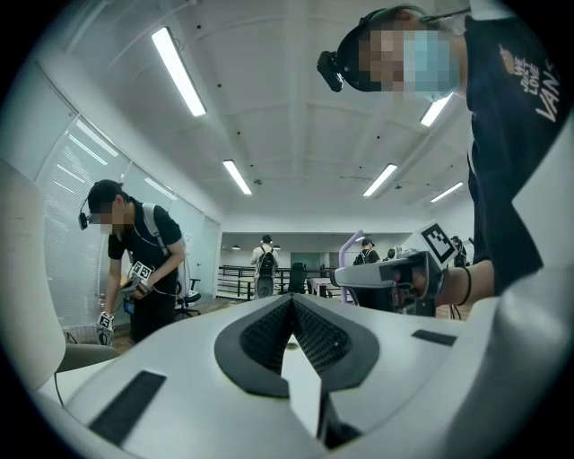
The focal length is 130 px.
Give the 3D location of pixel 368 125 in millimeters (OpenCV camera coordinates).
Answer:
(1662, -2151, 2148)

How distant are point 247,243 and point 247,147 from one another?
14.914 feet

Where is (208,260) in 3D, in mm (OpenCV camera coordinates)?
(-2252, 890, 3437)

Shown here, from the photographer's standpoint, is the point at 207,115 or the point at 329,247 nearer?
the point at 207,115

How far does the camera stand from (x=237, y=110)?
199.0 centimetres

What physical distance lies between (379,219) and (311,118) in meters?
4.049

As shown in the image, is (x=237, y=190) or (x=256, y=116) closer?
(x=256, y=116)

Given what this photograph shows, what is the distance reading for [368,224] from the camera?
435.9 cm

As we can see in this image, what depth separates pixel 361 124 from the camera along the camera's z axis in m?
2.176

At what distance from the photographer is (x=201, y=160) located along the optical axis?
9.717 ft

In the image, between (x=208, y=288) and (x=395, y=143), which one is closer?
(x=395, y=143)

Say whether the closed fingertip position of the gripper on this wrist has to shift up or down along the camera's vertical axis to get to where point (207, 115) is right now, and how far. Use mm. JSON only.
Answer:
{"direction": "up", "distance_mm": 2211}

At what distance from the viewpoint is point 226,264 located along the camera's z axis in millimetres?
6133

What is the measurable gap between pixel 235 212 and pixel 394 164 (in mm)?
4697

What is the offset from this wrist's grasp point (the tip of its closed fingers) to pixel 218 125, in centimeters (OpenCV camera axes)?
(-139.3, -212.4, 199.2)

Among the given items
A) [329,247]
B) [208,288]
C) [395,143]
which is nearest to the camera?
[395,143]

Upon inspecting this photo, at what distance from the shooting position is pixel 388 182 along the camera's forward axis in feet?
11.238

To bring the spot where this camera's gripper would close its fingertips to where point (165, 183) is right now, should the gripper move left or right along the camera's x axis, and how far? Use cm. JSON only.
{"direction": "left", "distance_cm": 237.0}

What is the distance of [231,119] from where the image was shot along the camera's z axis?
84.77 inches

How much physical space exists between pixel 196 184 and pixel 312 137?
303.1 centimetres

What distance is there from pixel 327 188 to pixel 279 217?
6.499ft

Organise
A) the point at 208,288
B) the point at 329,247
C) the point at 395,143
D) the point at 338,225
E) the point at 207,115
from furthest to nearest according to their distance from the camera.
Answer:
the point at 329,247 → the point at 338,225 → the point at 208,288 → the point at 395,143 → the point at 207,115

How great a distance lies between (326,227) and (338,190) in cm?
143.7

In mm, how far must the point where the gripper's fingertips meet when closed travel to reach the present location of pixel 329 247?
6973

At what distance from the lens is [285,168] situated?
12.086 feet

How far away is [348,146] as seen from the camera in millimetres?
2809

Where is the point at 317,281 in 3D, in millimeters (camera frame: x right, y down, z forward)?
(720, 1285, 3095)
